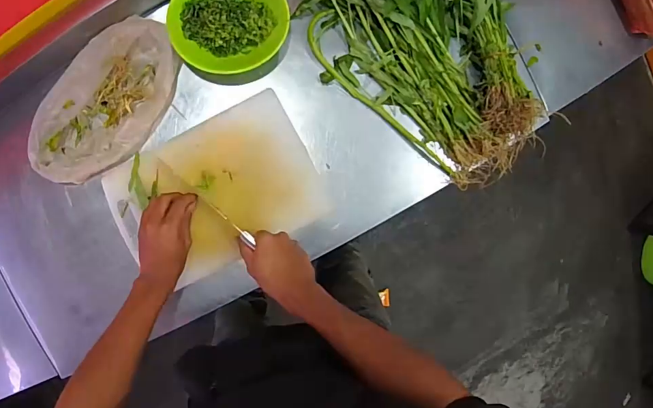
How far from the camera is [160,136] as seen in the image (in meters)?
0.58

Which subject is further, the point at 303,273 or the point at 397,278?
the point at 397,278

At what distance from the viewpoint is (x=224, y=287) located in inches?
24.06

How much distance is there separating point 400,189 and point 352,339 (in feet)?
0.88

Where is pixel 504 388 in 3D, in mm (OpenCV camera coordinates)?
(851, 809, 1646)

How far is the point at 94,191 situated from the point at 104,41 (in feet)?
0.76

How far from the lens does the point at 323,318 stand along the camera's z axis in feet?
1.57

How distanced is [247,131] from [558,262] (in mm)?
1585

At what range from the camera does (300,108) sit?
615 mm

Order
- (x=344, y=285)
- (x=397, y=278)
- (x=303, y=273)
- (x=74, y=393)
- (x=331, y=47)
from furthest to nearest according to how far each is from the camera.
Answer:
(x=397, y=278)
(x=344, y=285)
(x=331, y=47)
(x=303, y=273)
(x=74, y=393)

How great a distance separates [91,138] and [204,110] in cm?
17.9

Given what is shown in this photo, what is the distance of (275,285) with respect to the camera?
520 mm

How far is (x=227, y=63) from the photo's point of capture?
582 mm

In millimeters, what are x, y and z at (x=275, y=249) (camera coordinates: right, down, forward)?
(-67, 59, 542)

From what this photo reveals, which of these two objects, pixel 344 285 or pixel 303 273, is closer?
pixel 303 273

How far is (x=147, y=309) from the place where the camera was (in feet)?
1.52

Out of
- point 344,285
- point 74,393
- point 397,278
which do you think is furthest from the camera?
point 397,278

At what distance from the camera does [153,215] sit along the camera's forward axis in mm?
525

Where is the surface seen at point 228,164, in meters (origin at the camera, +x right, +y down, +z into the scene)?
(-0.143, -0.058, 0.597)

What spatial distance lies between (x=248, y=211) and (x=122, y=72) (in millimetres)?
281

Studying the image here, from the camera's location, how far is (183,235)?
54.1 cm

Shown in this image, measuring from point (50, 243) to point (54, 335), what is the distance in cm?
15.8
